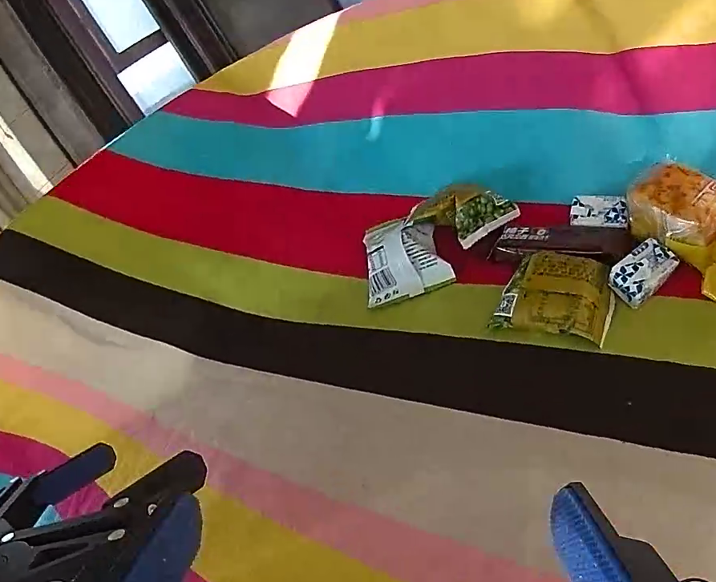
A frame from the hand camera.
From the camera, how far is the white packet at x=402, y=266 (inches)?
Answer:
12.1 in.
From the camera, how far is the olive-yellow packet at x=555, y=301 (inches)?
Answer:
9.0 in.
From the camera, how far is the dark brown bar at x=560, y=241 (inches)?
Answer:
10.2 in.
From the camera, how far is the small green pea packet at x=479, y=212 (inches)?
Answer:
11.6 in.
